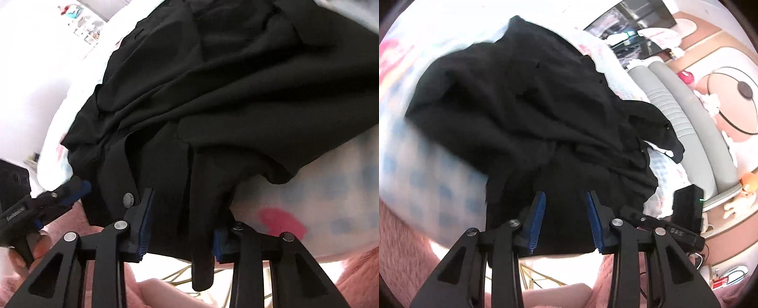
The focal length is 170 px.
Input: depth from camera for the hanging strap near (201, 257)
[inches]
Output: About 3.3 in.
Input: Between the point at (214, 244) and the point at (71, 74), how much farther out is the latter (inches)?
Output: About 74.8 in.
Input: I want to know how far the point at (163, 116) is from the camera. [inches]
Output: About 4.5 in.
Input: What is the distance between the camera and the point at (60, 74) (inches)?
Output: About 72.1 in.
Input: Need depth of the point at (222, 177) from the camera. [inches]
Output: About 3.3 in.
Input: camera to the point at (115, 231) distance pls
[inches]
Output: About 2.6 in.
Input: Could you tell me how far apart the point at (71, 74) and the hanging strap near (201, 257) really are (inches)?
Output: About 114.5 in.
